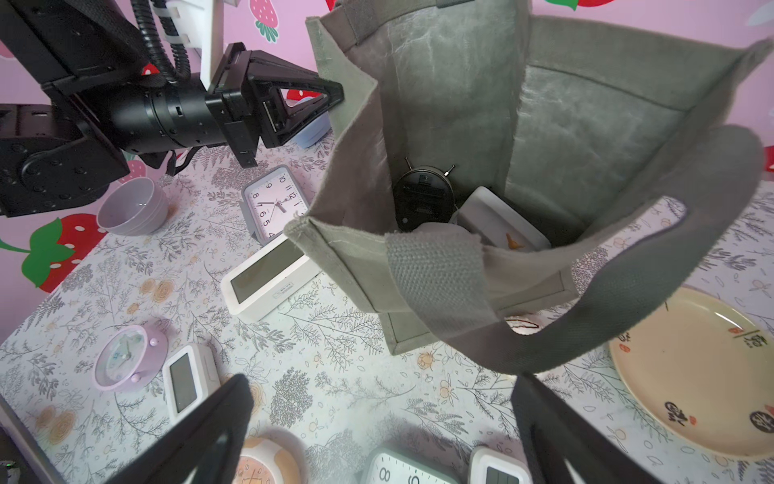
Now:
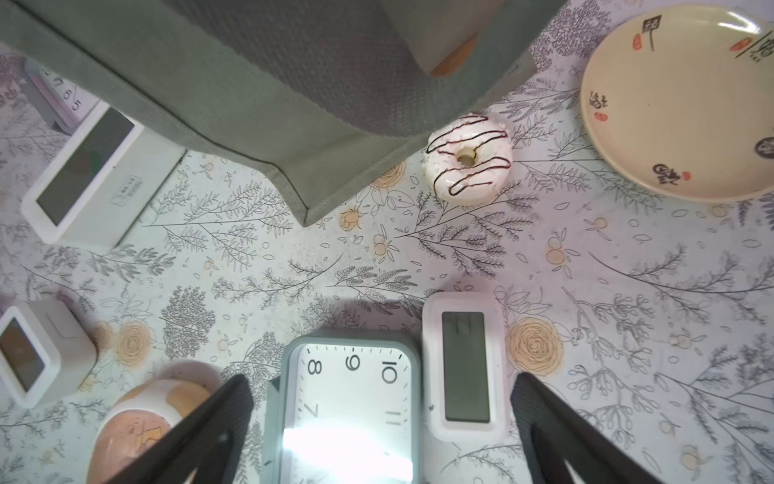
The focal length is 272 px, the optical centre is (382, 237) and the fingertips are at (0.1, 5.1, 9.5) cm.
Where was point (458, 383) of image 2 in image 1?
out of view
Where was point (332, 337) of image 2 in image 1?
[402, 455]
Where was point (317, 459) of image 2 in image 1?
out of view
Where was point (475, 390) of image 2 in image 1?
out of view
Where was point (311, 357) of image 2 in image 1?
[383, 465]
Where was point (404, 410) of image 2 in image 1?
out of view
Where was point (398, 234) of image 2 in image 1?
[459, 385]
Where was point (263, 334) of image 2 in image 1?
[344, 429]
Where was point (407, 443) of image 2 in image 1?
out of view
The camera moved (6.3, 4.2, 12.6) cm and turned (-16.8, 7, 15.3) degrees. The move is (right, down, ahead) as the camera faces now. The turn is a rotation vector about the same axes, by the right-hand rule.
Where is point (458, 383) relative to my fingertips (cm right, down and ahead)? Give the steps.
Same point in image 1: out of view, so can't triangulate
Depth: about 18.3 cm
Right of the camera: about 5.1 cm
Down from the camera: about 9.2 cm
From the fingertips = (right, down, depth) - fingertips = (5.1, 9.2, 18.3) - (0.1, 5.1, 9.5) = (5.0, 4.1, 8.8) cm
If I closed now, would that point be between the fingertips? no
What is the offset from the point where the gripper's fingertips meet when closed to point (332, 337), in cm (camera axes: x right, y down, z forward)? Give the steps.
Same point in image 1: (402, 455)
Lens distortion: small
Without the rotation = (402, 455) rotated by (16.8, -7, -15.3) degrees = (406, 339)
Shift in x = 406 - 332 = 74 px
Pixels from centre = 406 - 382 = 24 px
Depth = (focal length * move right - pixels from centre * move ahead) / shift = (272 * 6.3 - 24 * 12.6) / 74 = (1713.6 - 302.4) / 74 = 1411.2 / 74 = 19.1 cm
Right of the camera: about -3.5 cm
Down from the camera: about 6.6 cm
From the fingertips = (right, down, depth) - fingertips = (-3.5, 6.6, 19.1) - (0.1, 5.1, 9.5) = (-3.6, 1.5, 9.6) cm
If I closed now, would that point be between the fingertips? no
